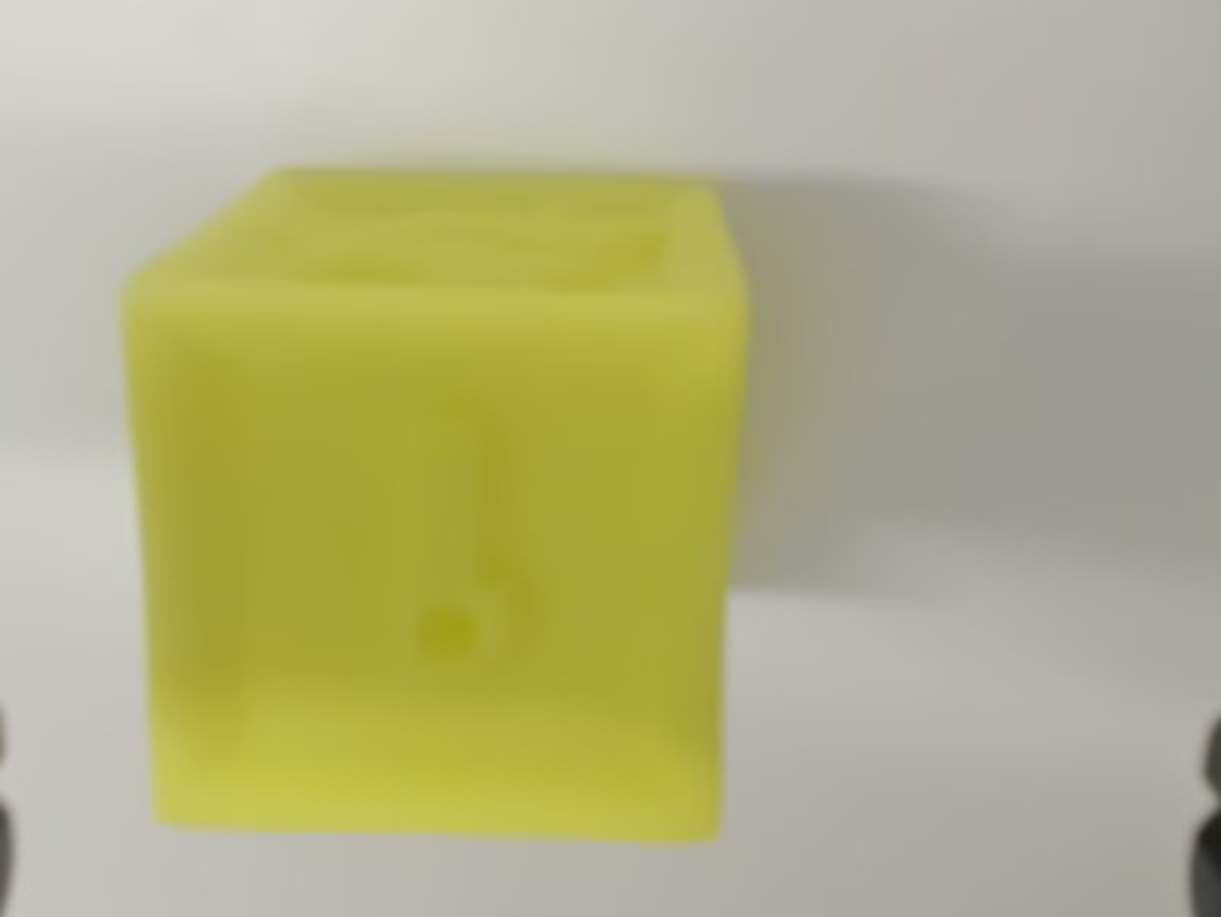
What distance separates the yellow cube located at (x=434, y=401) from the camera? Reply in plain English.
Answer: Close to 13.5 cm.
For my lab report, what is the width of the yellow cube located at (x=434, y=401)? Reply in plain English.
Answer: 5.3 cm, roughly.
